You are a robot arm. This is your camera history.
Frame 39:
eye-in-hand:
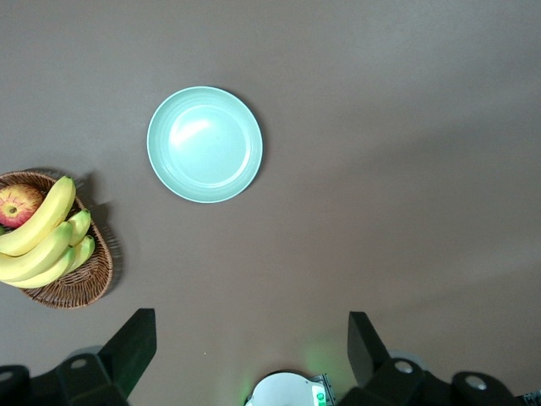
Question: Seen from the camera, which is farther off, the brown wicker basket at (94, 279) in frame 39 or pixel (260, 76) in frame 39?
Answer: The brown wicker basket at (94, 279) in frame 39.

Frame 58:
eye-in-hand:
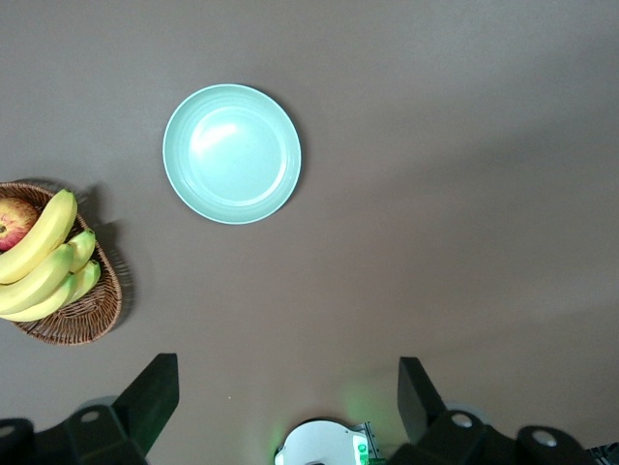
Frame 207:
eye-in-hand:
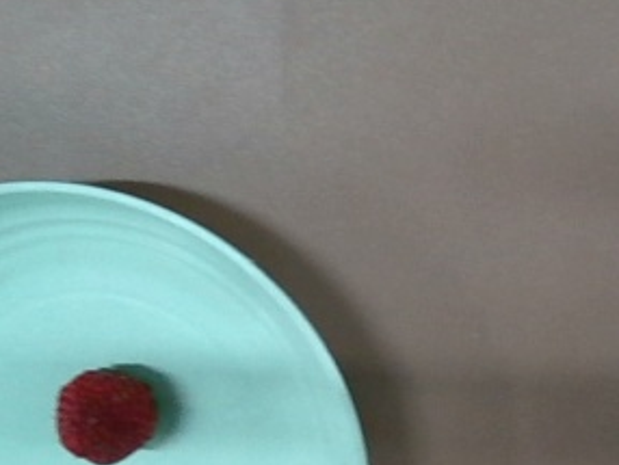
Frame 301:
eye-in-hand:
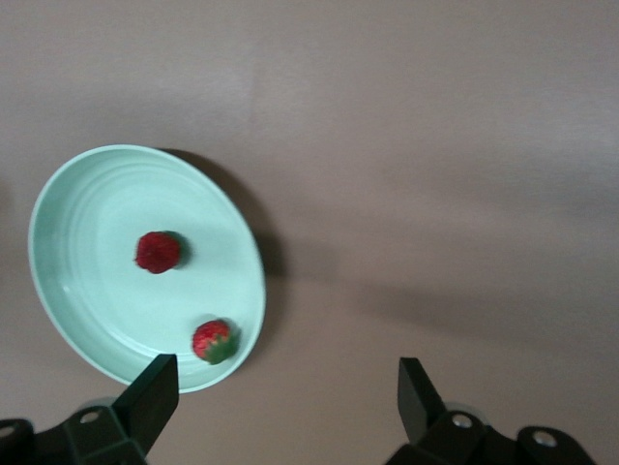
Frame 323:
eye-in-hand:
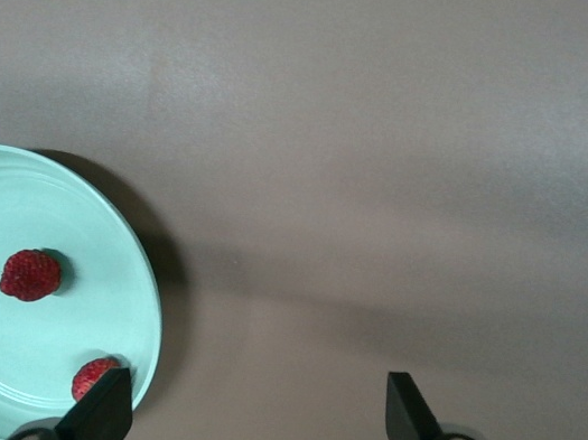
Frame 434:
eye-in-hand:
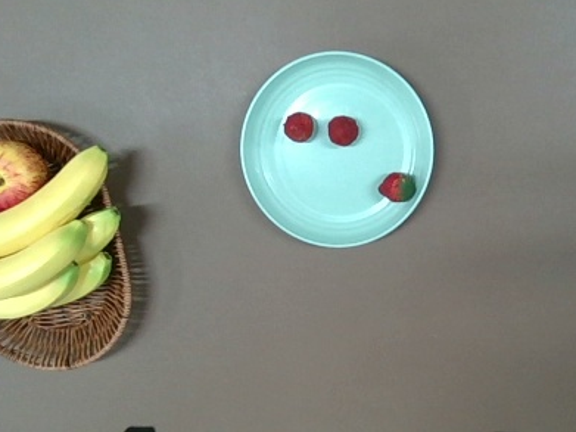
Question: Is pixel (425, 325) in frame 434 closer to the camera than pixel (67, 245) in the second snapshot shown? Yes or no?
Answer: No.

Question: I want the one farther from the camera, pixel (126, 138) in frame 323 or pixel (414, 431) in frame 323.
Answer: Pixel (126, 138) in frame 323.

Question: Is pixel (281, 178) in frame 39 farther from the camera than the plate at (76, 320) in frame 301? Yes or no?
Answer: Yes.

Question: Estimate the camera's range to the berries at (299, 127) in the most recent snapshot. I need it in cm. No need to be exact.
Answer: 59cm.

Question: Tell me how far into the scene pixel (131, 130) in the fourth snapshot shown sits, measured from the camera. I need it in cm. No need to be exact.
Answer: 28cm.

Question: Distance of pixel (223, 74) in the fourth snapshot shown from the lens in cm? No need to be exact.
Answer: 26cm.

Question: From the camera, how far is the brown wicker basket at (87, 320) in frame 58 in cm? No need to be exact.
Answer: 63cm.

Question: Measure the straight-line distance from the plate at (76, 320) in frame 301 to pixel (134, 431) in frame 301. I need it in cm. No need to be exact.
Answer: 25cm.

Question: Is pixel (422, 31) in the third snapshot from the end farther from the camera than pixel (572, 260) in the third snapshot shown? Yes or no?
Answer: No.

